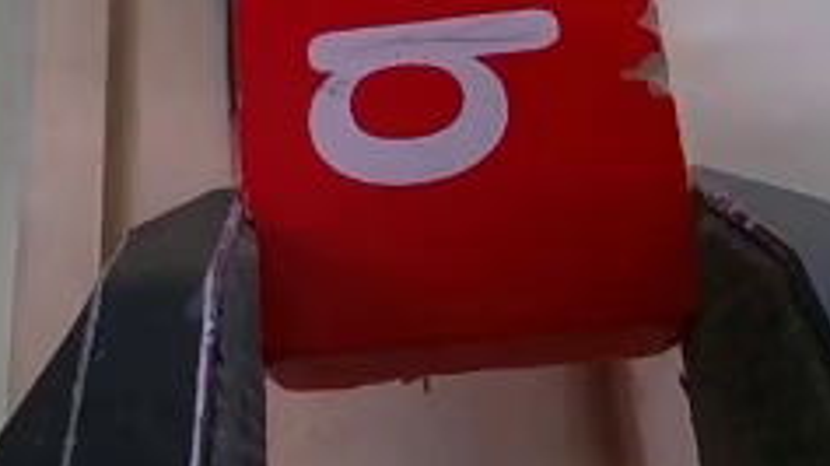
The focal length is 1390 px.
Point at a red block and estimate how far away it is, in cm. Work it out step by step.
Position in the image: (460, 138)
Edges: (247, 184), (679, 136)
Span in pixels = √((679 - 247)² + (184 - 136)²) = 435 px
Actual span ≈ 3.0 cm
Distance = focal length × actual span / span in pixels = 1390 × 3.0 / 435 = 9.6 cm
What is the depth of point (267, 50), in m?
0.102
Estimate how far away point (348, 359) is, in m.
0.094
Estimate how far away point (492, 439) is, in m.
0.117
